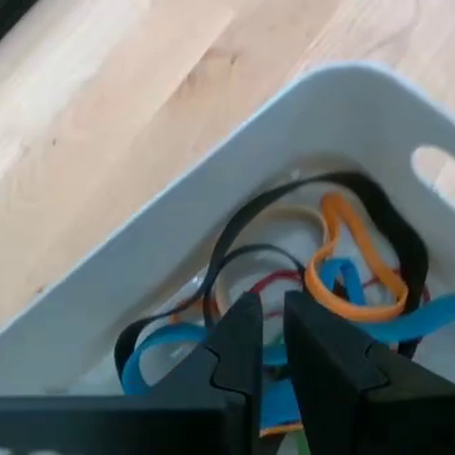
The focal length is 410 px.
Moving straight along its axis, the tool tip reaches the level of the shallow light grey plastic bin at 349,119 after 5.6 cm.
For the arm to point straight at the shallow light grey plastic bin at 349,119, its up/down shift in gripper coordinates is 4.3 cm up.
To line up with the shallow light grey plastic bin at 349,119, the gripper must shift right.
